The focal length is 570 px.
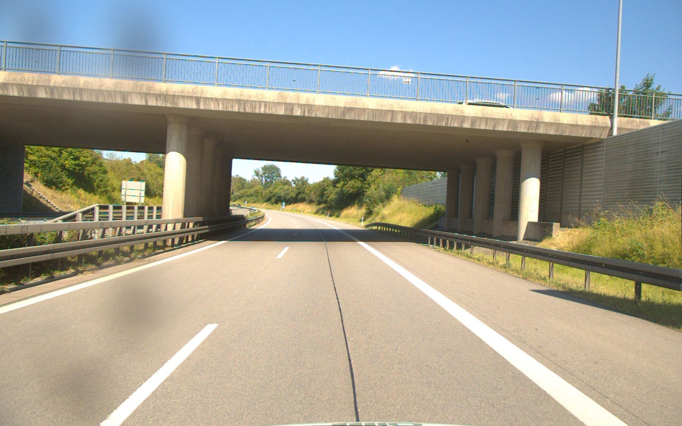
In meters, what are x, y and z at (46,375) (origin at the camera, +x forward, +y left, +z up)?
(5.42, 2.84, -1.50)

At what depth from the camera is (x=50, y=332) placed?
7.49 metres

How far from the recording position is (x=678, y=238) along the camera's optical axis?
1528 centimetres

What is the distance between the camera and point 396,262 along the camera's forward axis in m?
17.8

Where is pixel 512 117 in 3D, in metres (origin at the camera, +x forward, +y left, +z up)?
(24.39, -7.05, 3.73)

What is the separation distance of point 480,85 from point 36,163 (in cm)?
4360

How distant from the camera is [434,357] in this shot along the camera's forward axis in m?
6.14

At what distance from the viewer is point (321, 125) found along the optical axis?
86.0ft

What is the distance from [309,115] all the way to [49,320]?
16683 mm

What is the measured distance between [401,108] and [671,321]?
16.7m

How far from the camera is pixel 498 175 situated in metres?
30.7

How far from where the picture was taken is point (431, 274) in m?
14.6

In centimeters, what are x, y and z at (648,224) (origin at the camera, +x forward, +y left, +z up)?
(1811, -954, -46)

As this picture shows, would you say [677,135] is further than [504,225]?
No

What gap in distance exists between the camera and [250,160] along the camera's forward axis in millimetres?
43347

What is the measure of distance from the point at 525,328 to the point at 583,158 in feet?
69.2

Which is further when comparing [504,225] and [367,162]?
[367,162]

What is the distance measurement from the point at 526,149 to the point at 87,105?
64.9 feet

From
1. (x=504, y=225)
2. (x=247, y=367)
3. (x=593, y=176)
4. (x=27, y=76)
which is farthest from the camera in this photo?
(x=504, y=225)

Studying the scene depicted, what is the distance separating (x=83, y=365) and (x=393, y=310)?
473 centimetres

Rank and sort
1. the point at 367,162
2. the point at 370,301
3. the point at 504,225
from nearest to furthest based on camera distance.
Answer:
the point at 370,301
the point at 504,225
the point at 367,162

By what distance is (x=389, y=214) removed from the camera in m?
69.6

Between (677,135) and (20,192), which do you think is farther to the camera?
(20,192)
